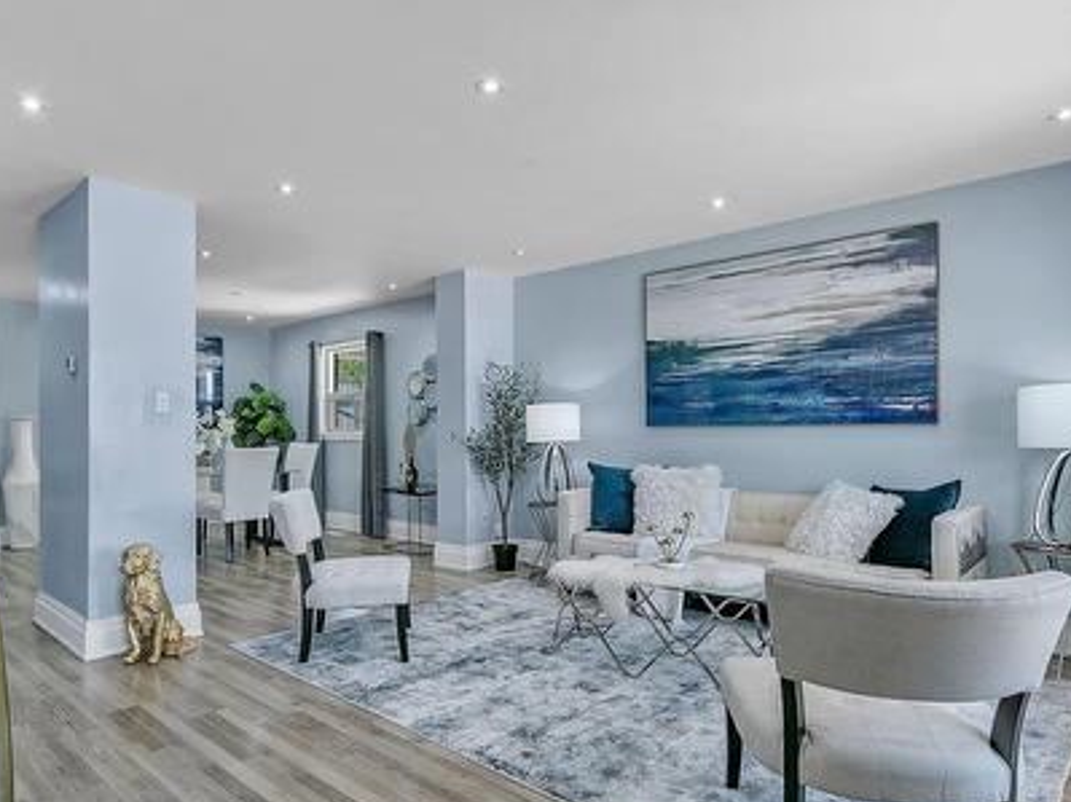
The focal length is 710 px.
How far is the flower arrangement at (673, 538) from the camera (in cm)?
353.3
